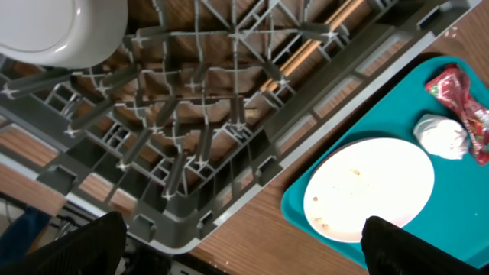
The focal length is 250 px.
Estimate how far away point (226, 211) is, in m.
0.251
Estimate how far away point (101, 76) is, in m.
0.269
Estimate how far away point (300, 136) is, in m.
0.267
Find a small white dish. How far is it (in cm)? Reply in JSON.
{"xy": [372, 180], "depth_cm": 36.3}
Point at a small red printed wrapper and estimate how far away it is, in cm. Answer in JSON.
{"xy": [447, 87], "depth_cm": 29.7}
